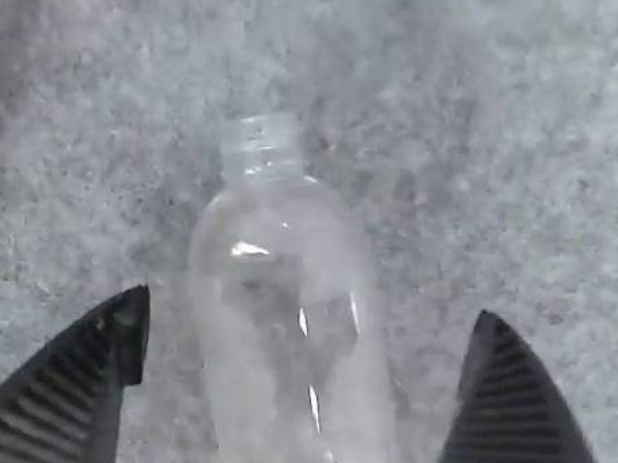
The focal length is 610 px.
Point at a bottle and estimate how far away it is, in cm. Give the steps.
Position in the image: (281, 272)
Opposite edges: (202, 346), (379, 317)
Size in pixels = sqrt((379 - 202)**2 + (346 - 317)**2) = 179 px
True size ~ 4.9 cm
Distance = focal length * true size / size in pixels = 610 * 4.9 / 179 = 16.7 cm
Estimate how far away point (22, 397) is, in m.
0.10
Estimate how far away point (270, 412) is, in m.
0.16
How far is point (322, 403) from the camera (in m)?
0.17
